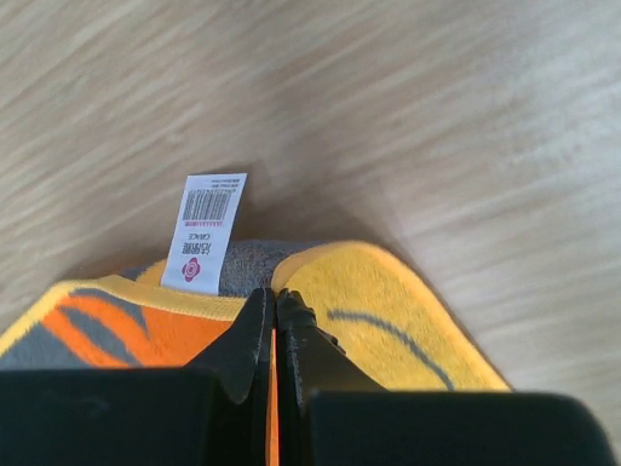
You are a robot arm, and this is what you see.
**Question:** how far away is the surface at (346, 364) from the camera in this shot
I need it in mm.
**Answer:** 89 mm

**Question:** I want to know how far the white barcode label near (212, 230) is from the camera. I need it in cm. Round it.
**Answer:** 18 cm

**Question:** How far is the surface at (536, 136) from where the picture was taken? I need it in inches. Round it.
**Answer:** 6 in

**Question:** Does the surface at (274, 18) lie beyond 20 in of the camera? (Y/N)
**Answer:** N

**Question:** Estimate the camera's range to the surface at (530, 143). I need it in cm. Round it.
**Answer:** 17 cm

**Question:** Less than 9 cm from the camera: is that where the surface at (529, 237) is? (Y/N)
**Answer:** N

